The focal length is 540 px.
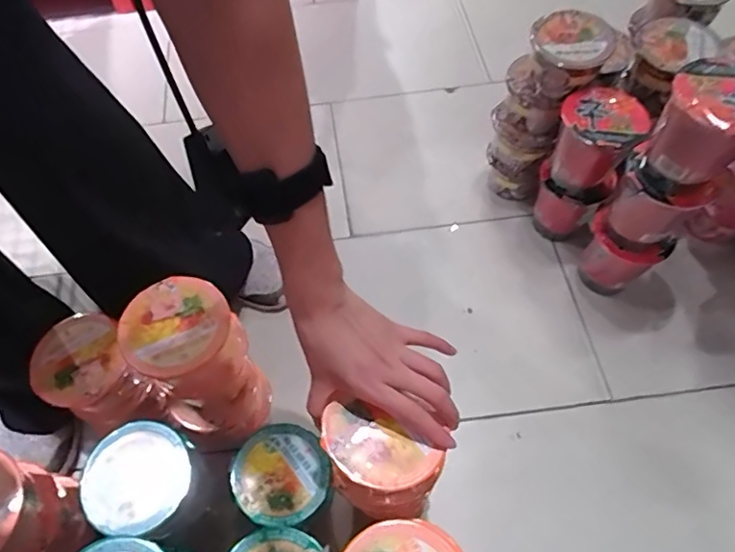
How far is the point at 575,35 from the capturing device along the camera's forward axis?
0.676m

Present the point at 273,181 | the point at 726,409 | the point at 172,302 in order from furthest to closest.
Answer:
the point at 726,409, the point at 172,302, the point at 273,181

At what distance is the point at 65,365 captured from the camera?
528 millimetres

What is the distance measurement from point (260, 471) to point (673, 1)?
0.764m

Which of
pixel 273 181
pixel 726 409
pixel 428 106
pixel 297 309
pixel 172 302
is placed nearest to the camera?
pixel 273 181

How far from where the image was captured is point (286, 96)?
0.986ft

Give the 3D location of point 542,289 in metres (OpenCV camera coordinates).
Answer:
(0.252, 0.021, 0.795)

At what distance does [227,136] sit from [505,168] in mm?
590

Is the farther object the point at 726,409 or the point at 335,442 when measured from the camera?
the point at 726,409

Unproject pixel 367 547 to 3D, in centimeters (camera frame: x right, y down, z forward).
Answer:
(-0.1, 19.5, 38.4)

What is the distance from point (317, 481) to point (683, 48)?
64.7cm

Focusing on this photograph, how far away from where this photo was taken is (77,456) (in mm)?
672

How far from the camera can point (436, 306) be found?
0.788 meters

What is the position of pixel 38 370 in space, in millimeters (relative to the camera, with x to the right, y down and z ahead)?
(-331, 95, 523)

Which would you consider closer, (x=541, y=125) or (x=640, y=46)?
(x=640, y=46)

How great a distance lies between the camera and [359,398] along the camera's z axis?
1.349ft

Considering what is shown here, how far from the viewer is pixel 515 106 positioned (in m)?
0.758

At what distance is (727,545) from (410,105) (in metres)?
0.813

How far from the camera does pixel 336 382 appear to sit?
407mm

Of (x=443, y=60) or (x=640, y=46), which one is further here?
(x=443, y=60)

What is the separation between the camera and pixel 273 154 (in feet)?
1.024

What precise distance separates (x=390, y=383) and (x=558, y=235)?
20.93 inches

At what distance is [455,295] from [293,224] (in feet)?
1.575
